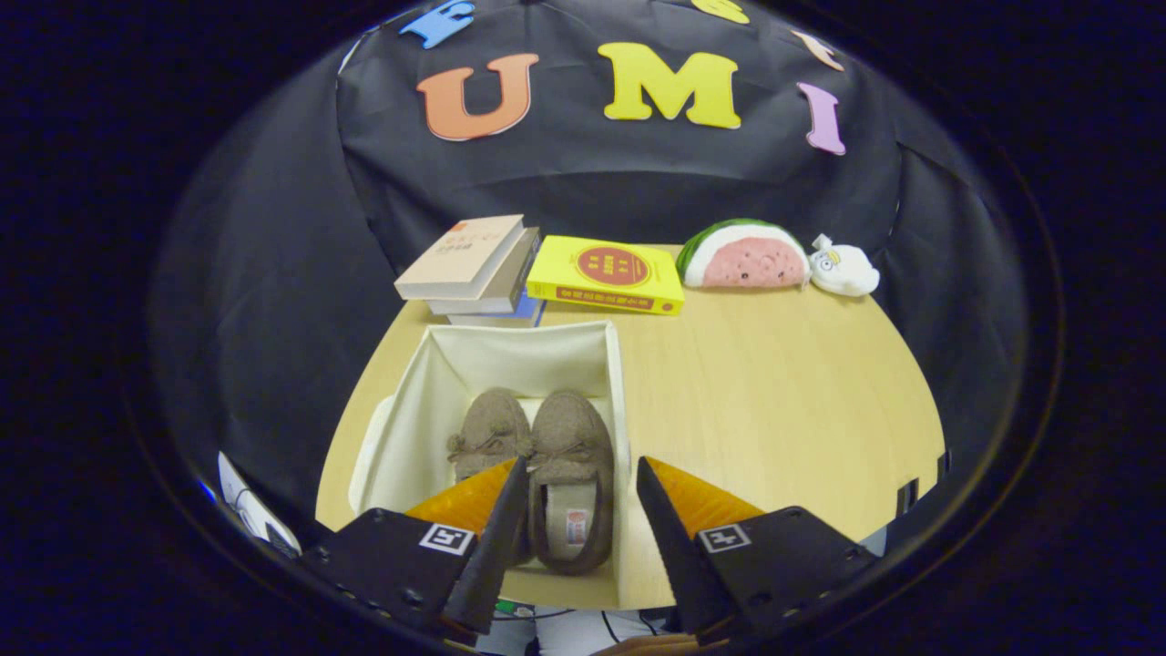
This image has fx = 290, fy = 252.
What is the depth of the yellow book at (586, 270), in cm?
51.9
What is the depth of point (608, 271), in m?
0.507
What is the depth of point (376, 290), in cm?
76.1
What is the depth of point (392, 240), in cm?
75.0
